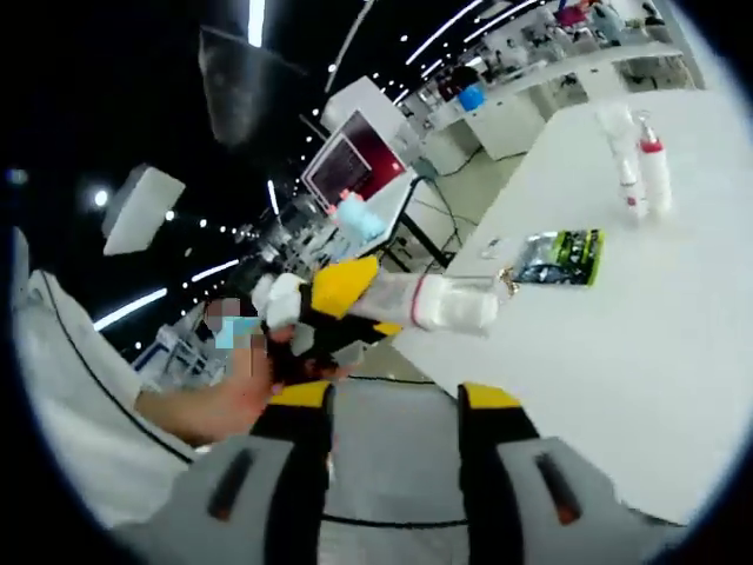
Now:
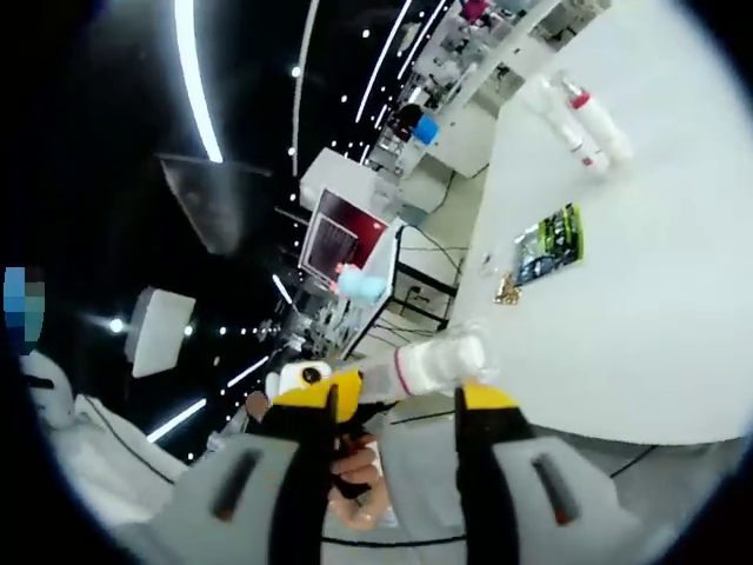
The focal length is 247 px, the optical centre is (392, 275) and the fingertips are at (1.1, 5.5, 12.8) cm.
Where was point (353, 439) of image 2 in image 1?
[316, 369]
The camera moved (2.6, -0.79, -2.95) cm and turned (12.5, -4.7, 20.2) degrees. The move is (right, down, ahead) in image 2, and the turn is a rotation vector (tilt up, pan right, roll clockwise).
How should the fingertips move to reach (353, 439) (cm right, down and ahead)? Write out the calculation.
Same point in image 1: (316, 369)
Lens distortion: too large to triangulate
Depth by eye ≈ 19.7 cm
Right of the camera ≈ -3.8 cm
Down from the camera ≈ 15.7 cm
From the fingertips = (right, down, depth) − fingertips = (-3.8, 15.7, 19.7) − (1.1, 5.5, 12.8) = (-4.9, 10.2, 6.9) cm
If I closed now, would that point be between the fingertips? no
